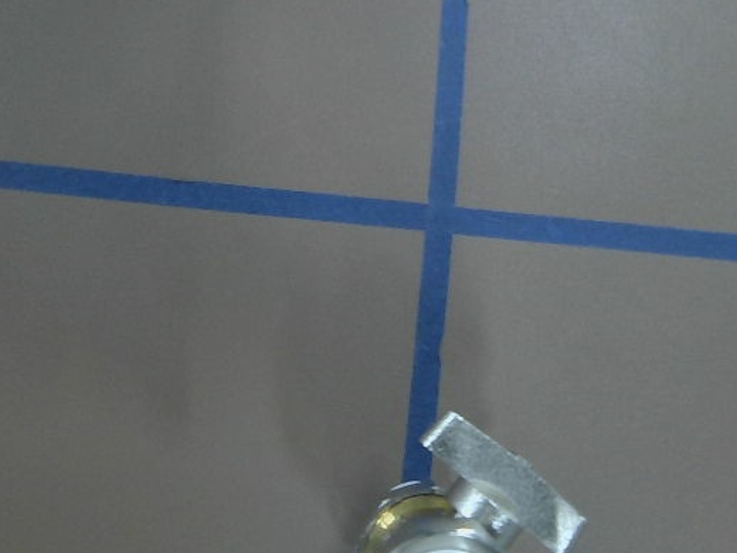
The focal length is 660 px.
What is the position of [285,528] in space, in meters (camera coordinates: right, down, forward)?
(-0.028, 0.085, 0.227)

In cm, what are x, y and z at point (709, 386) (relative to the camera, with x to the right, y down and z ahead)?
(12.0, 3.9, 22.9)

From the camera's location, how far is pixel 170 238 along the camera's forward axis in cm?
23.5

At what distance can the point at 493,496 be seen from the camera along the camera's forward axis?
0.175 m

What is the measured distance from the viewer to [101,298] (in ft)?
0.767

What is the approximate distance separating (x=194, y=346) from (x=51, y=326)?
5.0 centimetres

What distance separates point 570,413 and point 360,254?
0.092 m

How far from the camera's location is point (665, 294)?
0.232 m

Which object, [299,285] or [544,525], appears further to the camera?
[299,285]

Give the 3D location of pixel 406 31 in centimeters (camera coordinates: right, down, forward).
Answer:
(1.4, -9.0, 24.0)

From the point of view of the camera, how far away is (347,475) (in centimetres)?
22.8

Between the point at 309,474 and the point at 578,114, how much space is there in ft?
0.526

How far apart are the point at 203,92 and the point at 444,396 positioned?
139 mm

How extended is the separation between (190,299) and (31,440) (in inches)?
2.81

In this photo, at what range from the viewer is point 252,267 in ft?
0.768

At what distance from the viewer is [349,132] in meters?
0.238

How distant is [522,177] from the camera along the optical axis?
0.236 meters

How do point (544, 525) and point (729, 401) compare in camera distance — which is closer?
point (544, 525)

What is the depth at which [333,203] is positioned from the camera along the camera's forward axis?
235 millimetres

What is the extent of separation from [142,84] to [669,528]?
0.799ft
